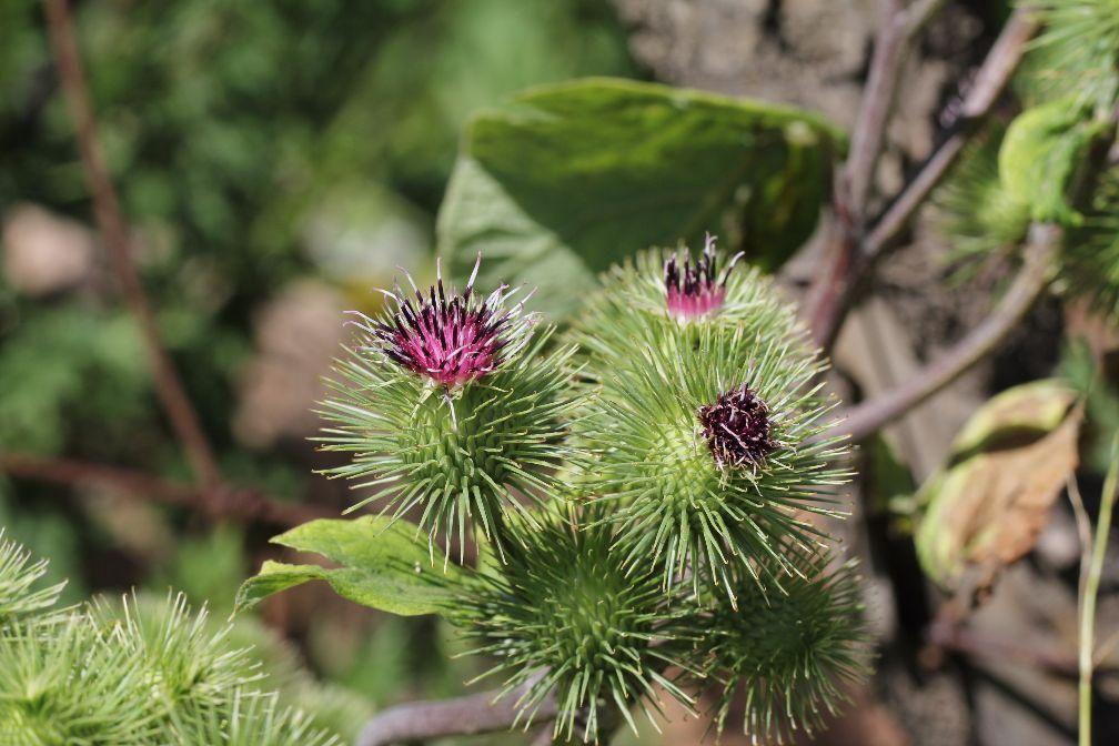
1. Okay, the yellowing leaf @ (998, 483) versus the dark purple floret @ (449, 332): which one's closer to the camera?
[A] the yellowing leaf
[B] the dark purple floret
[B] the dark purple floret
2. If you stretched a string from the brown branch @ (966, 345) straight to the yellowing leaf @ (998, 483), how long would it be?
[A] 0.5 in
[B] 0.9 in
[B] 0.9 in
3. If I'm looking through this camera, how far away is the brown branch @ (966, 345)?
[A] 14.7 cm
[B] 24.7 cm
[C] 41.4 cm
[B] 24.7 cm
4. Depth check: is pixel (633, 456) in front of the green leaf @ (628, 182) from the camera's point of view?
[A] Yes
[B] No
[A] Yes
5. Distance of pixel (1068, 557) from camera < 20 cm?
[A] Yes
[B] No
[B] No
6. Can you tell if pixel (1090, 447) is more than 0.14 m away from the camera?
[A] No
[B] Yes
[B] Yes
